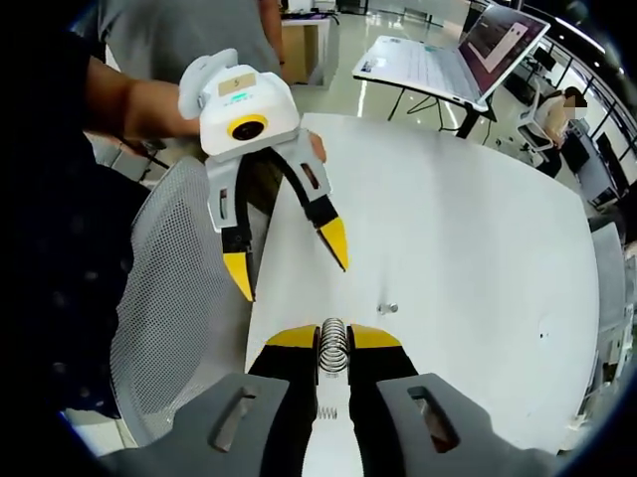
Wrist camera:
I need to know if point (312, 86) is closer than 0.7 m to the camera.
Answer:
No
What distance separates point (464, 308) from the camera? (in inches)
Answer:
10.8 in
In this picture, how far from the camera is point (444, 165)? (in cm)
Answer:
38.4 cm
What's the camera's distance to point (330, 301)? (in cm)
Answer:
28.6 cm
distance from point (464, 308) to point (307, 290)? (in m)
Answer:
0.255 m
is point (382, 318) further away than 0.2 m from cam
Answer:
Yes
